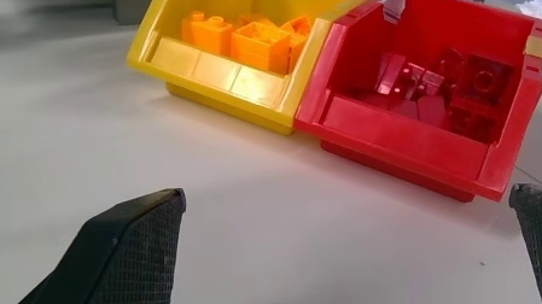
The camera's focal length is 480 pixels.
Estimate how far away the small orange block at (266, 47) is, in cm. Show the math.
True span ≈ 4.0 cm
Opposite edges: (232, 39), (288, 53)
Span in the image = √((288 - 232)² + (53 - 39)²) = 58 px
Distance from the camera = focal length · true span / span in the image = 480 · 4.0 / 58 = 33.1 cm
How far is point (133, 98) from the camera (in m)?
0.310
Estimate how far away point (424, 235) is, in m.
0.242
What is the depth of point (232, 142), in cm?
28.7
